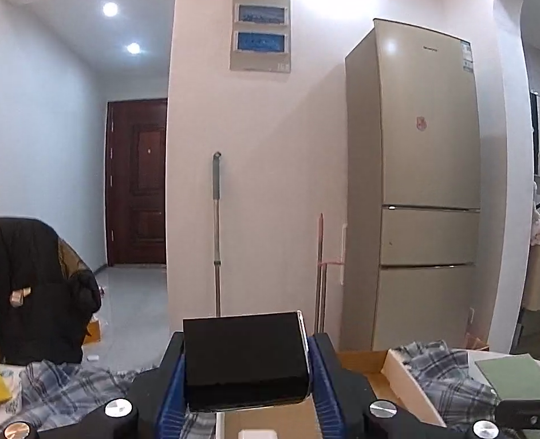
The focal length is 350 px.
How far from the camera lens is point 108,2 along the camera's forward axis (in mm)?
2072

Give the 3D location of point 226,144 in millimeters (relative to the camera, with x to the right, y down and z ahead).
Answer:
(-220, -385, 1772)

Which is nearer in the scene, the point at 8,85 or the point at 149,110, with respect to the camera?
the point at 8,85

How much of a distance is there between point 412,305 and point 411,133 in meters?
0.74

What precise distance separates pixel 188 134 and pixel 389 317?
1313 millimetres

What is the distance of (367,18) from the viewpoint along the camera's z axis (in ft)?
5.94

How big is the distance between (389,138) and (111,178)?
12.549ft

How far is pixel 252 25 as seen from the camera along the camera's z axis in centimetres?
173.3

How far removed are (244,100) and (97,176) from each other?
2.96 m

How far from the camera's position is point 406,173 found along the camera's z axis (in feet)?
4.51

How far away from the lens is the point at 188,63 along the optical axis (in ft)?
5.63

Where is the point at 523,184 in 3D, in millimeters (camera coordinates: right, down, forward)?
(1367, -222, 1538)

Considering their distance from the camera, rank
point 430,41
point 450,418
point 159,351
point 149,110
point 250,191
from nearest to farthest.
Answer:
point 450,418, point 430,41, point 250,191, point 159,351, point 149,110

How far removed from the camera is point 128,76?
13.394 feet

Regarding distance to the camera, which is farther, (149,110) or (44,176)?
(149,110)

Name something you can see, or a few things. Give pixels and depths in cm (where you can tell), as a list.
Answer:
- tray (271, 428)
- fridge (414, 185): 138.3 cm
- black box (245, 360): 10.1 cm
- dark jacket (22, 288): 116.9 cm

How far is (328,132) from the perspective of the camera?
1.83 meters

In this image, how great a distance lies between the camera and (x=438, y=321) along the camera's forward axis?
4.780ft
